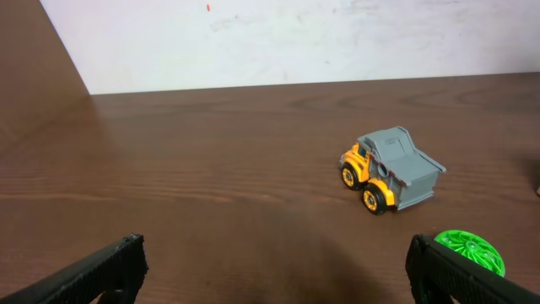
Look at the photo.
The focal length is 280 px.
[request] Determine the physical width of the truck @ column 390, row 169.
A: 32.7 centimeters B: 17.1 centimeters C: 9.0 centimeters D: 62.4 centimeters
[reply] C
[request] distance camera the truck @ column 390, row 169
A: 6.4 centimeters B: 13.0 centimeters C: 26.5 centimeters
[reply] C
